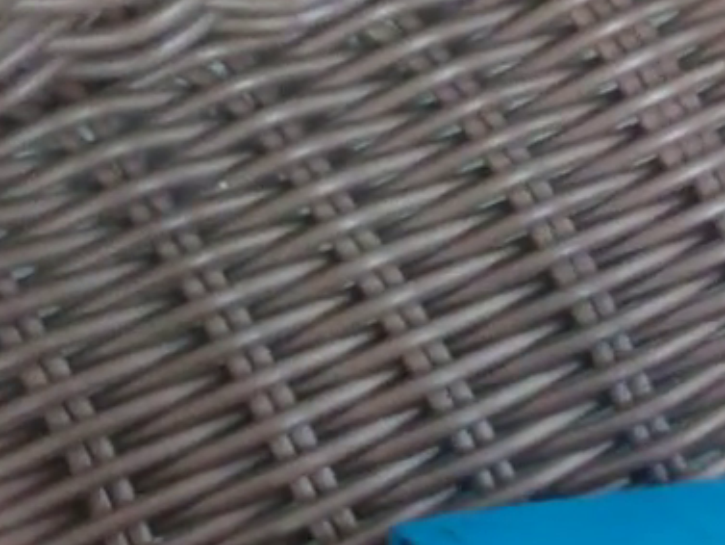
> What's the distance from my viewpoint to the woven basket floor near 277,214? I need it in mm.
The woven basket floor near 277,214 sits 148 millimeters from the camera.
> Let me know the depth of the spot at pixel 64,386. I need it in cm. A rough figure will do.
From the lens, the spot at pixel 64,386 is about 14 centimeters away.
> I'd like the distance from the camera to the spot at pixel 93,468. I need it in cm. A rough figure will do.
The spot at pixel 93,468 sits 14 centimeters from the camera.
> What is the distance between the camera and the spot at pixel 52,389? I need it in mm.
In this image, the depth of the spot at pixel 52,389 is roughly 139 millimeters.
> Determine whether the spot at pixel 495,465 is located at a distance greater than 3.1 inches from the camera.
yes
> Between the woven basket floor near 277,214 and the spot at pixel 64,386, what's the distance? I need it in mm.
The real-world distance between the woven basket floor near 277,214 and the spot at pixel 64,386 is approximately 34 millimeters.
